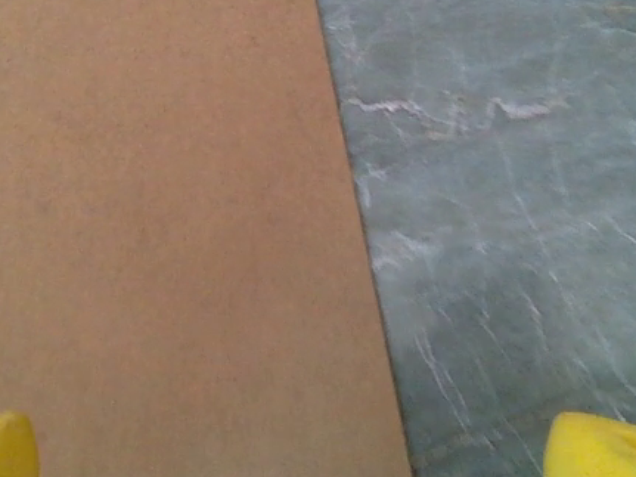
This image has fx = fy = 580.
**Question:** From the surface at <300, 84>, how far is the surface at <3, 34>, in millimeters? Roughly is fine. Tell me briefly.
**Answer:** ~96 mm

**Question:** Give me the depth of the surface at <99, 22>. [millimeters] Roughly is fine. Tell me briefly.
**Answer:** Depth: 159 mm.

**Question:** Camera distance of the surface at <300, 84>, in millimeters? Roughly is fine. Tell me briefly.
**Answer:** It's about 143 mm away.

